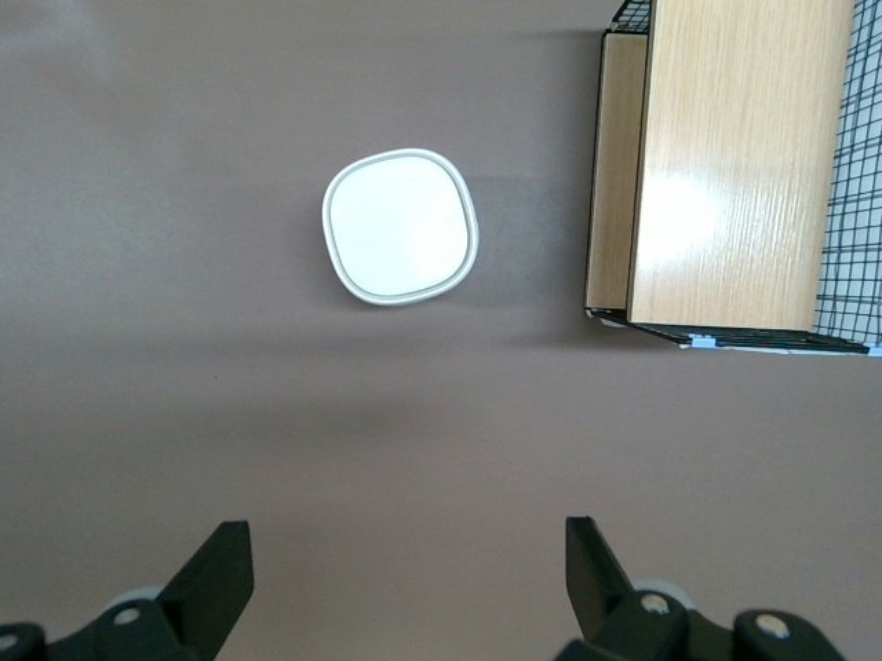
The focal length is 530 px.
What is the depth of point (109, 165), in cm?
58.3
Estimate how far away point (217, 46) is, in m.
0.569
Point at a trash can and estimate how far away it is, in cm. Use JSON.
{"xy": [401, 225], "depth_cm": 45.9}
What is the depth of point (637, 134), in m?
0.556
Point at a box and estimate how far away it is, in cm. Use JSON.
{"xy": [729, 167], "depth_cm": 42.0}
